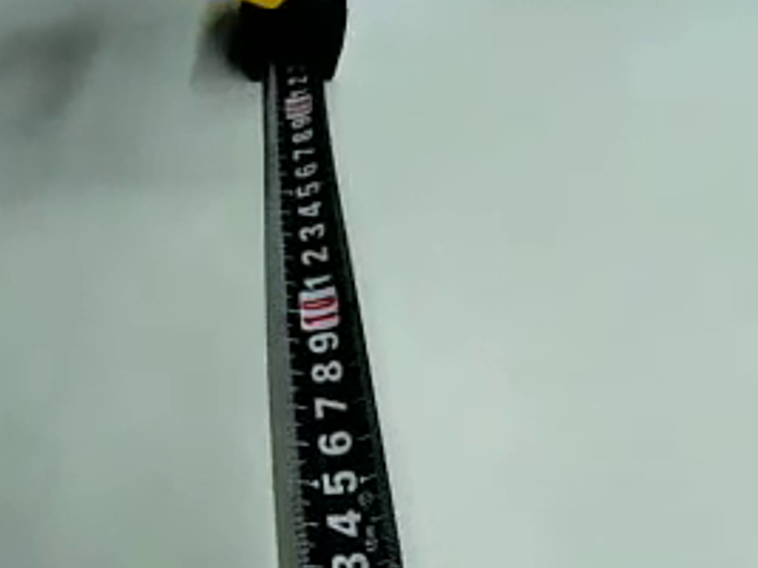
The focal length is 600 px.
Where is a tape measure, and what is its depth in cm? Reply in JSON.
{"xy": [339, 526], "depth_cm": 13.1}
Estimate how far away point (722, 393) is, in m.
0.173
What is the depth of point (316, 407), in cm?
14.7
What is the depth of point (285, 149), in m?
0.197
